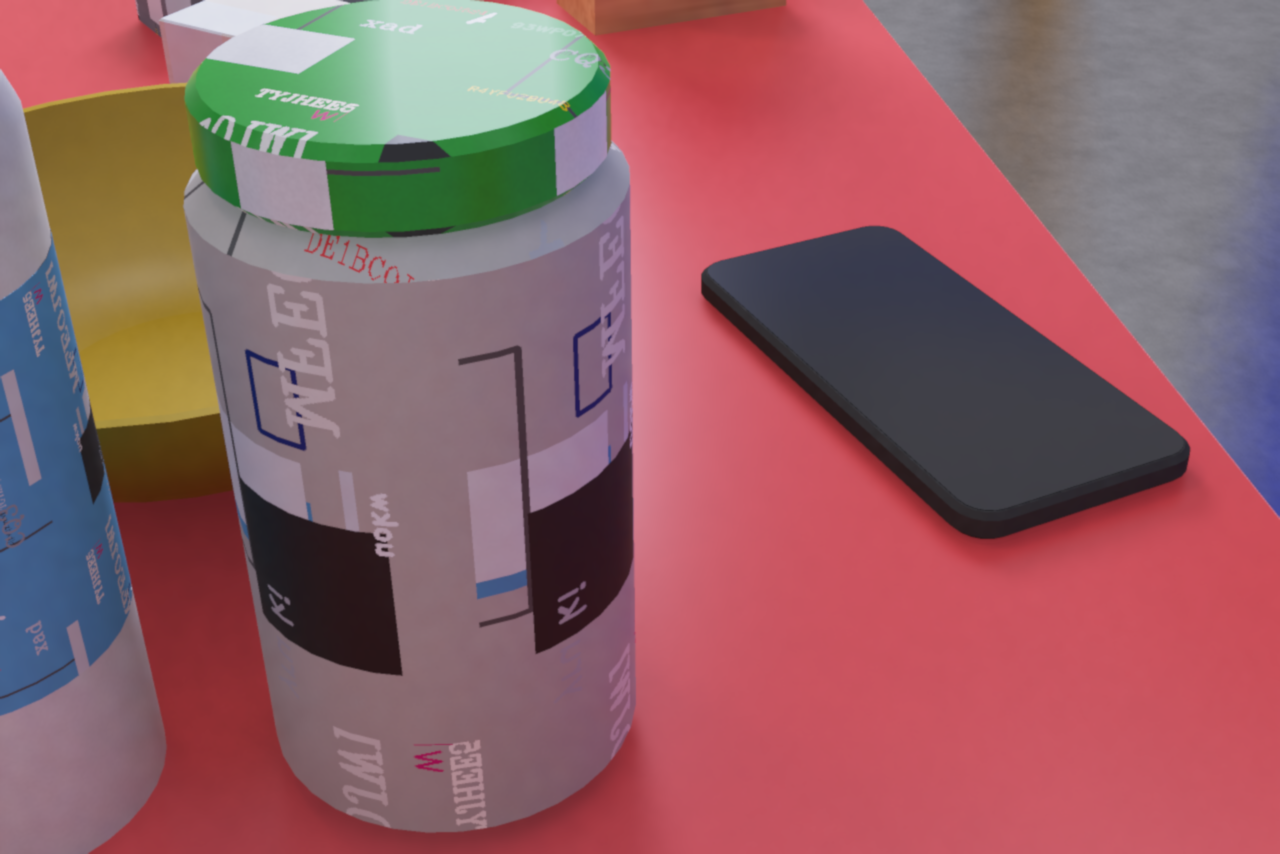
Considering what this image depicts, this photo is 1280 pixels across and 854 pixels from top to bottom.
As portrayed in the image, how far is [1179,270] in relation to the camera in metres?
2.247

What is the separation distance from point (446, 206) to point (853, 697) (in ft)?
0.513

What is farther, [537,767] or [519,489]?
[537,767]

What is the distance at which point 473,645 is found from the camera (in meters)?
0.282

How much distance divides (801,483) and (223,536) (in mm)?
143

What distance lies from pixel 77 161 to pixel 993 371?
276mm

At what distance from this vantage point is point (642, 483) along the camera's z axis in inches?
16.15

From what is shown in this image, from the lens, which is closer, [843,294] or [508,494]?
[508,494]

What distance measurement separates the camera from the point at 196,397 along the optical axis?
0.438 metres

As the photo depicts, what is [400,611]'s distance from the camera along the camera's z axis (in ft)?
0.907

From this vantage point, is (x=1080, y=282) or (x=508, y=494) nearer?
(x=508, y=494)

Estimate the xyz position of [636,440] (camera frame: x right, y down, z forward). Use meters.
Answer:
(-0.001, 0.004, 0.427)

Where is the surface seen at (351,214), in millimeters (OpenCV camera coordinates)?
(-42, -31, 239)

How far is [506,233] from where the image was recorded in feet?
0.811

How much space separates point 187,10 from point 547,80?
414 millimetres

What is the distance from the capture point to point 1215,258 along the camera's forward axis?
7.467 feet

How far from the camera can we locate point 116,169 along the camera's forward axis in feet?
1.617

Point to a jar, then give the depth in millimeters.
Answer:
[425,397], 253 millimeters
